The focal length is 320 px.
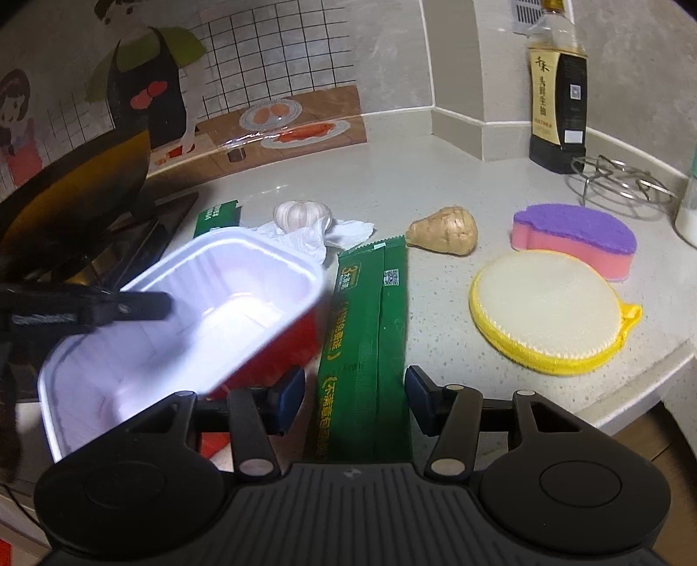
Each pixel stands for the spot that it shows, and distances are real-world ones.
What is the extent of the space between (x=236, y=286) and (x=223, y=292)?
11 mm

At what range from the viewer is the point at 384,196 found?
14.50 inches

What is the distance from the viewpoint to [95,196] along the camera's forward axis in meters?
0.243

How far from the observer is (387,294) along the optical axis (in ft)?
0.682

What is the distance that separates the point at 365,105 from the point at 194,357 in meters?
0.545

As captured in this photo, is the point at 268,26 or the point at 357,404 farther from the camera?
the point at 268,26

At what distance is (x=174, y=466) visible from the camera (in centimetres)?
5.1

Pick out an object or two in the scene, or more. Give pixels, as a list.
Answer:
- green wrapper (367,344)

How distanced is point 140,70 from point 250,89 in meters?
0.235

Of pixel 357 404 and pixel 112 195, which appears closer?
pixel 357 404

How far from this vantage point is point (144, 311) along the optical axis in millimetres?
172

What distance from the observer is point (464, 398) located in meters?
0.087

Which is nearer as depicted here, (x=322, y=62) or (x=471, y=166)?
(x=471, y=166)

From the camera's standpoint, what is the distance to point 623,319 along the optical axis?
15.4 cm

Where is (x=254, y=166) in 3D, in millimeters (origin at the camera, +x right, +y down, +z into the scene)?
(-189, -247, 567)

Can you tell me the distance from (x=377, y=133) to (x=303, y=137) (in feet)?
0.461

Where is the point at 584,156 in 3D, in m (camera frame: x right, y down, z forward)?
(0.326, -0.197, 0.343)

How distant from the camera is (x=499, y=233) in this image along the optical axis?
27.1cm
